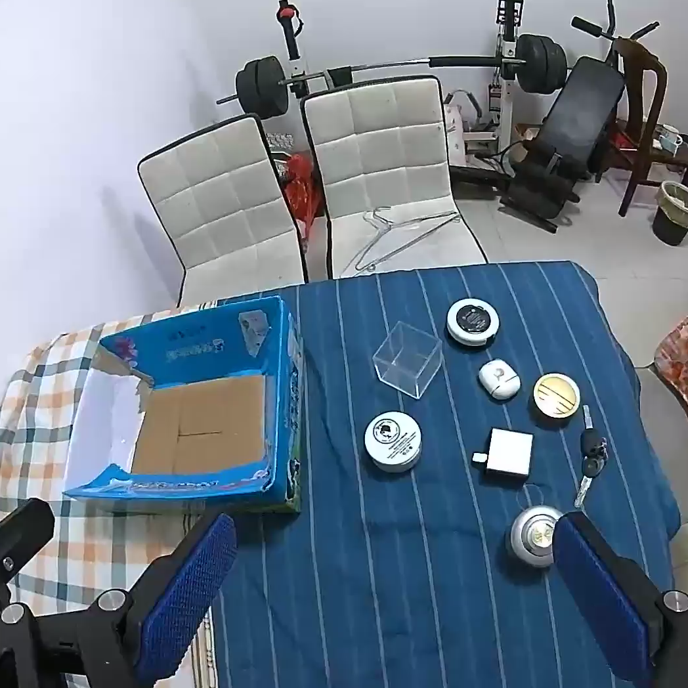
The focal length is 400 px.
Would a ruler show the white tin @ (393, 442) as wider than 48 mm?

Yep.

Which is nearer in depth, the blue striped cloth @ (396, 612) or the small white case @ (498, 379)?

The blue striped cloth is closer to the camera.

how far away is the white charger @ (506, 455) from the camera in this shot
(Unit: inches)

It's about 18.6 in away.

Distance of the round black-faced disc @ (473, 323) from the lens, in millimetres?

557 mm.

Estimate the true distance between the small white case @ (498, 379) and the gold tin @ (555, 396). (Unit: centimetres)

About 8.0 cm, straight-line.

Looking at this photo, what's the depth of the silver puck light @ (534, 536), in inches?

Close to 16.4 in.

